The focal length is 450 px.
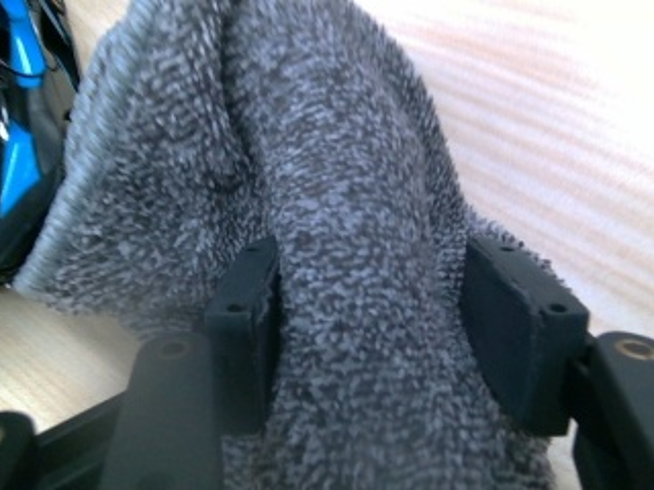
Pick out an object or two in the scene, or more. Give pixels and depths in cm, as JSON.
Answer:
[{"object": "grey sock", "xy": [313, 162], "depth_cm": 9.2}]

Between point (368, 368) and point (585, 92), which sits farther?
point (585, 92)

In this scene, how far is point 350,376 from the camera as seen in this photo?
0.076 meters

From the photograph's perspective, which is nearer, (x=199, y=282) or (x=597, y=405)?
(x=597, y=405)

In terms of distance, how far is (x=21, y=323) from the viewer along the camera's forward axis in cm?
13.1

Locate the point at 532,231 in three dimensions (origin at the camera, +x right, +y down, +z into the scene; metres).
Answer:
(0.059, -0.004, 0.126)

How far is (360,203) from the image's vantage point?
0.287 feet

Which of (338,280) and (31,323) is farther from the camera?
(31,323)

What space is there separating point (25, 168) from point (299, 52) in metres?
0.077

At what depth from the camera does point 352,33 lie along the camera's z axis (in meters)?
0.109

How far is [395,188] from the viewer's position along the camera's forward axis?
3.57 inches

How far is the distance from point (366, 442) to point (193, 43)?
84 mm

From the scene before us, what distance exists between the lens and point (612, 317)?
0.116m

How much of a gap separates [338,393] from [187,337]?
2.7 cm

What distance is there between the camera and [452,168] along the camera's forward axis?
12.4cm

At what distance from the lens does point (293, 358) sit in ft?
0.263

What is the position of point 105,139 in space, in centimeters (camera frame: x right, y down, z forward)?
(-4.5, -2.1, 9.0)
